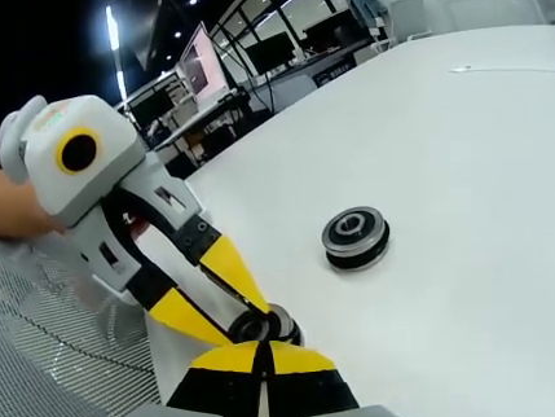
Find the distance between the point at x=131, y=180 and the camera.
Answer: Measured from the camera, the point at x=131, y=180 is 5.6 inches away.
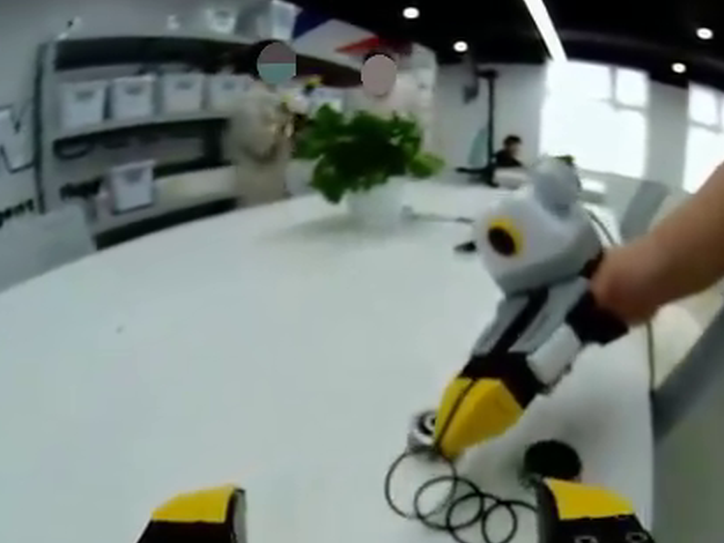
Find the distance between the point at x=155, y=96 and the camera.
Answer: Measured from the camera, the point at x=155, y=96 is 71.4 inches away.
